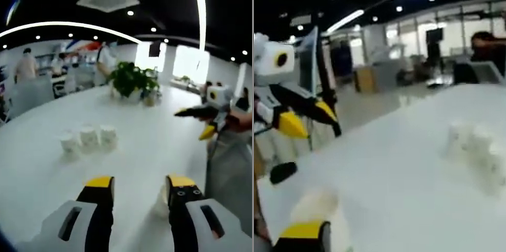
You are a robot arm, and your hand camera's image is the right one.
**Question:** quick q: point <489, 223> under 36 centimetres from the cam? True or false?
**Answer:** true

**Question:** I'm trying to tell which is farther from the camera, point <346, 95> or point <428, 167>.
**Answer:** Point <346, 95>, by depth.

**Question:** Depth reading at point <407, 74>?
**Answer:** 554.3 centimetres from the camera.

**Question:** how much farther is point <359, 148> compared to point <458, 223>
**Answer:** Roughly 34.5 centimetres farther from the camera.

